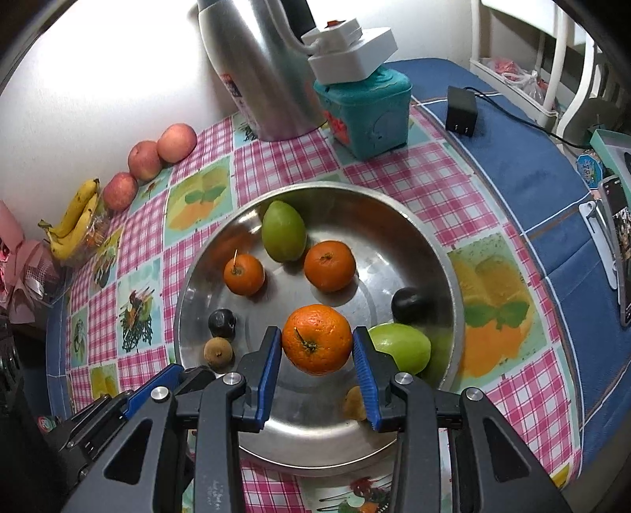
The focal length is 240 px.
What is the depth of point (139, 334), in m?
0.245
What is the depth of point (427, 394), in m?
0.066
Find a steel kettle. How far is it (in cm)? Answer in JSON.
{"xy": [268, 79], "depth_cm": 20.7}
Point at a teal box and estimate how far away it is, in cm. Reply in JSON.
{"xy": [366, 115], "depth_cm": 18.2}
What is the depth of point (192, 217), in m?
0.280
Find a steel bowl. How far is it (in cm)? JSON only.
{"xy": [307, 437], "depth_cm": 15.7}
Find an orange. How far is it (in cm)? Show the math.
Location: (316, 334)
Endpoints: (285, 323), (349, 355)
Size in pixels = √((349 − 285)² + (355 − 323)²) = 72 px
Real size ≈ 3.5 cm
Distance from the camera = focal length × real size / size in pixels = 240 × 3.5 / 72 = 11.7 cm
